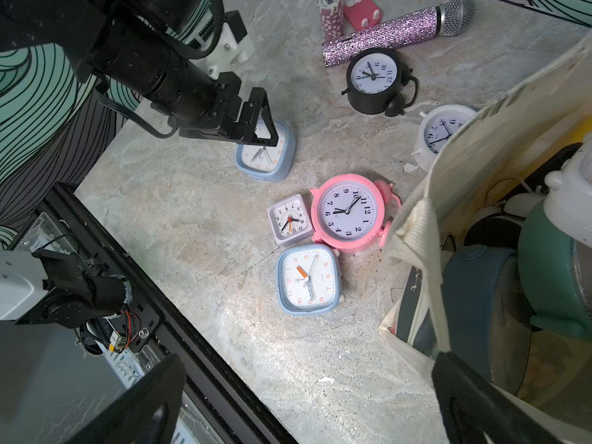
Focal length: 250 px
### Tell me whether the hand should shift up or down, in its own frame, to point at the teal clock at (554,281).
To aim directly at the teal clock at (554,281), the end effector must shift, in its own frame, down.

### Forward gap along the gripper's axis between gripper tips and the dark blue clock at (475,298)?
9.4 cm or so.

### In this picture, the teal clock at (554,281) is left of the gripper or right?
Right, as far as I can tell.

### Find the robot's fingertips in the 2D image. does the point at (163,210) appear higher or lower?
The point at (163,210) is higher in the 2D image.

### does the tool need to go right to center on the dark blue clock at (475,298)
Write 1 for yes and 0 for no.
1

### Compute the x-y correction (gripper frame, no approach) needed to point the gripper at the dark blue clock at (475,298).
Go 13.4 cm to the right and 5.2 cm down.

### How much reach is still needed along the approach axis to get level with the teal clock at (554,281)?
Roughly 9.6 cm ahead of the tips.

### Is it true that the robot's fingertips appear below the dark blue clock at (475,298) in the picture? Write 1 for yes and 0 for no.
1.

